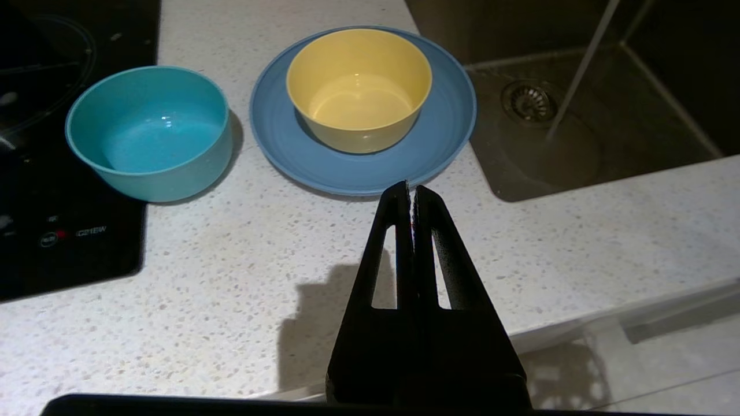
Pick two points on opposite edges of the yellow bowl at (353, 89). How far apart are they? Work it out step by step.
Real span ≈ 12.3 cm
Edges: (326, 144), (384, 30)
Span in the image = √((384 - 326)² + (144 - 30)²) = 128 px
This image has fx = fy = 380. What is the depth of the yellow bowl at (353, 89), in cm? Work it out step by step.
Depth = focal length × real span / span in the image = 380 × 12.3 / 128 = 36.5 cm
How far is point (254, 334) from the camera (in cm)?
27.2
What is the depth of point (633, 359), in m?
0.965
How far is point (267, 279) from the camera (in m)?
0.294
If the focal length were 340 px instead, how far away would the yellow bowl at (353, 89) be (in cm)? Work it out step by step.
Depth = focal length × real span / span in the image = 340 × 12.3 / 128 = 32.7 cm
